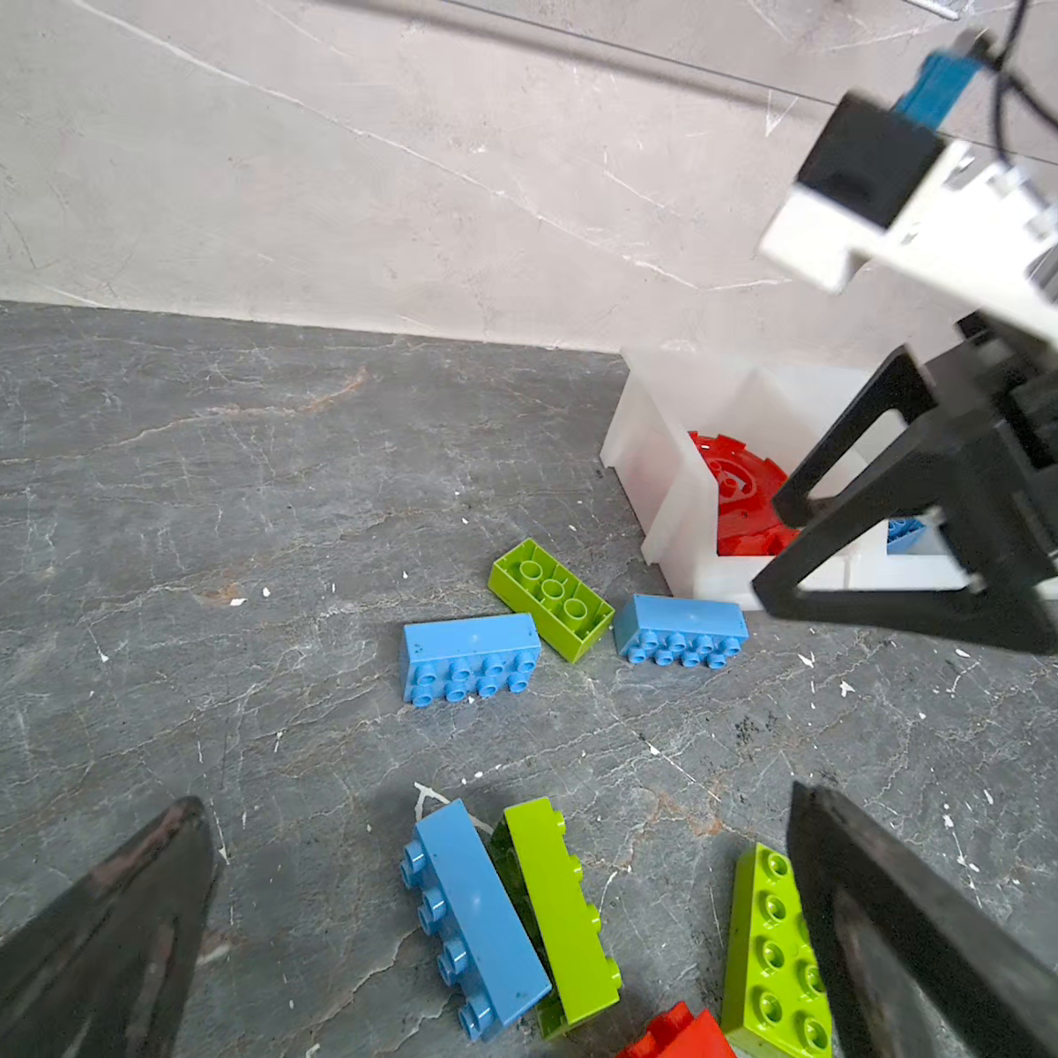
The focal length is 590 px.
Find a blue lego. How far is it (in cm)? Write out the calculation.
Position in the image: (477, 655)
Edges: (405, 667), (541, 653)
Size in pixels = √((541 - 405)² + (667 - 653)²) = 137 px
Actual size ≈ 6.5 cm
Distance = focal length × actual size / size in pixels = 590 × 6.5 / 137 = 28.0 cm
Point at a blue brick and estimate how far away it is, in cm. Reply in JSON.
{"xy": [488, 964], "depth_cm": 19.1}
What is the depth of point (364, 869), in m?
0.230
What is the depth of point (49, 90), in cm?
39.4
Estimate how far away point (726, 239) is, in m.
0.581
